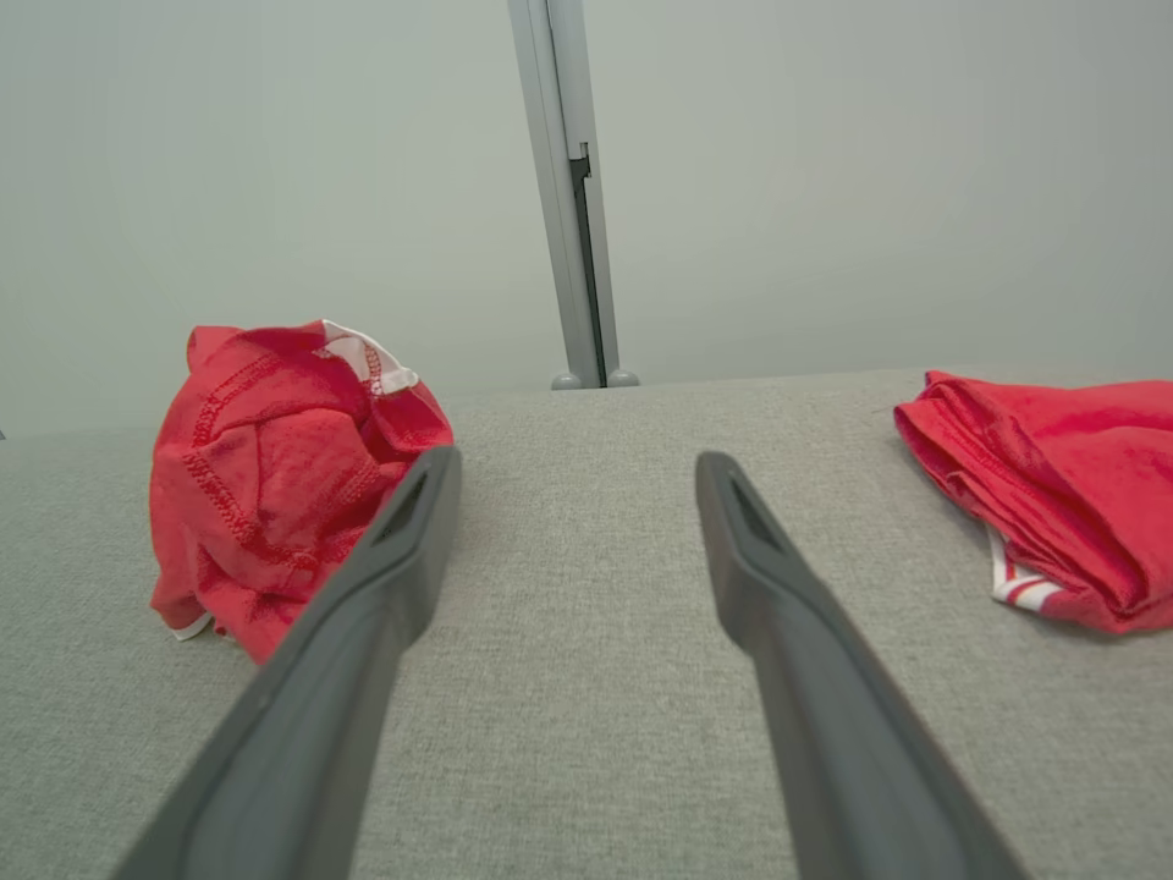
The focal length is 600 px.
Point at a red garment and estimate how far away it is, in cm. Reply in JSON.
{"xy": [291, 444], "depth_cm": 20.7}
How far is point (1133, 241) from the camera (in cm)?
57.1
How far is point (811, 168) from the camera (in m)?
0.586
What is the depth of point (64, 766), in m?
0.213
